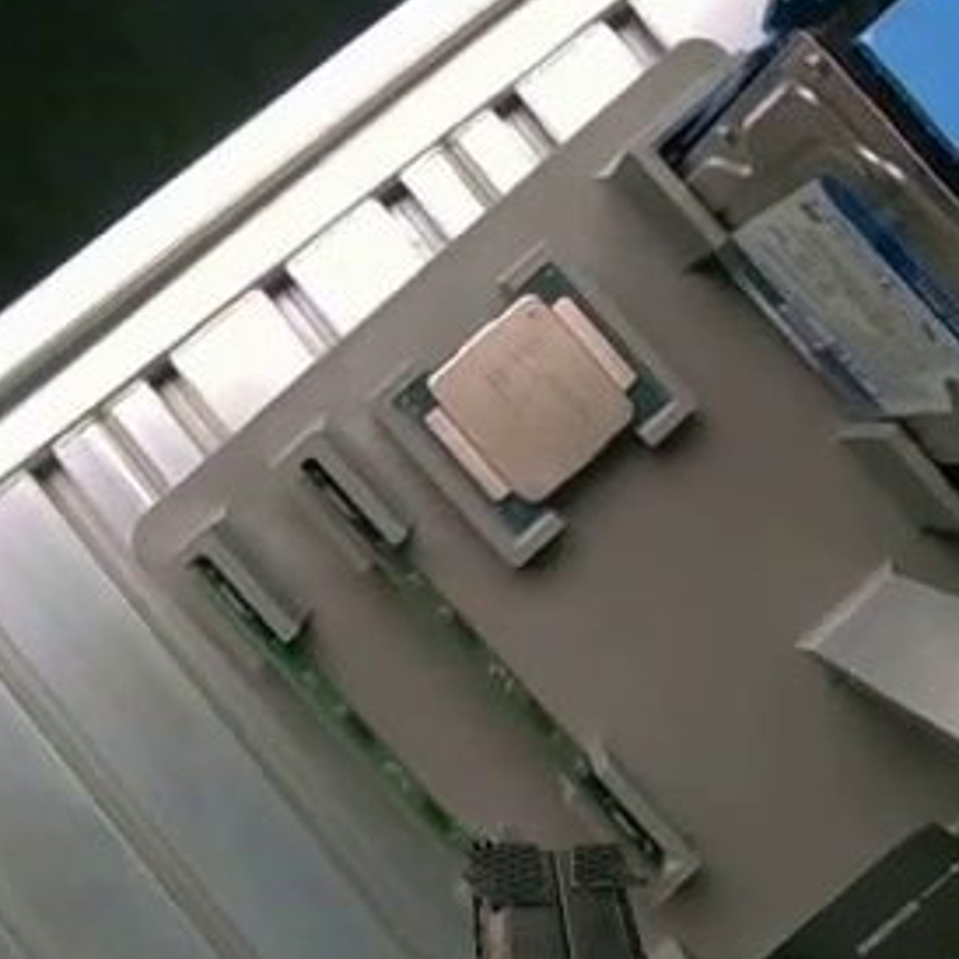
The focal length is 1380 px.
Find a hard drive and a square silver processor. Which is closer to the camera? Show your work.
Hard drive: at (925, 232), depth ≈ 23.9 cm
Square silver processor: at (530, 400), depth ≈ 35.4 cm
Compare the depths: 23.9 < 35.4
Closer to the camera: hard drive
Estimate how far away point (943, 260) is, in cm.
24.2
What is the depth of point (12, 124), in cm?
123.1
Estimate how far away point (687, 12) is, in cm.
38.3
